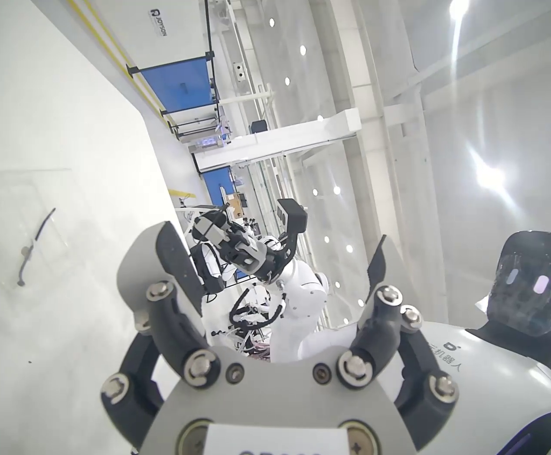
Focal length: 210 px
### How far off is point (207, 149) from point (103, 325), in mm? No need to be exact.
5100 mm.

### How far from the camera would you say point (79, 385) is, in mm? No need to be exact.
188 mm.

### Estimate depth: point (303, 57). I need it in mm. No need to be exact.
4598 mm.

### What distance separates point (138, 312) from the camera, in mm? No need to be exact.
73 mm.

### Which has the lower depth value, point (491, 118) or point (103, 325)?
Point (103, 325).

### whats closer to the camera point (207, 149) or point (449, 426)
Point (449, 426).

